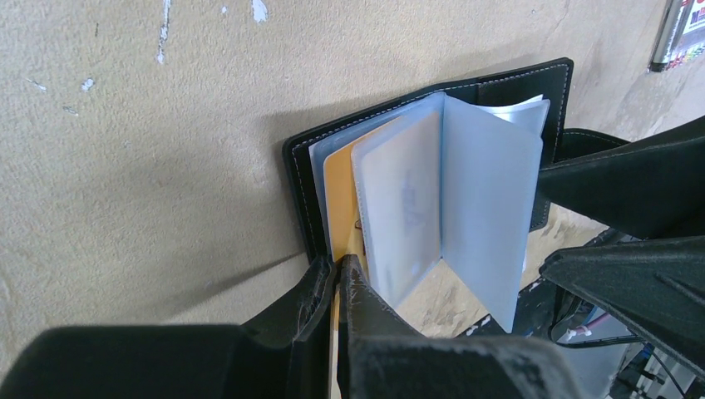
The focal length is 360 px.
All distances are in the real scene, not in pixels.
Give me the direct distance from the spot at pixel (2, 227) to the spot at pixel (631, 82).
39.5 cm
Give me the direct distance from the spot at pixel (504, 209) to the spot at pixel (316, 83).
8.9 cm
Give me the direct distance from the spot at pixel (81, 294) to the spot at pixel (320, 141).
9.2 cm
More than 5 cm between the camera and the spot at pixel (124, 131)?
yes
Has the spot at pixel (316, 83) got more than 10 cm of space between it and the camera?
yes
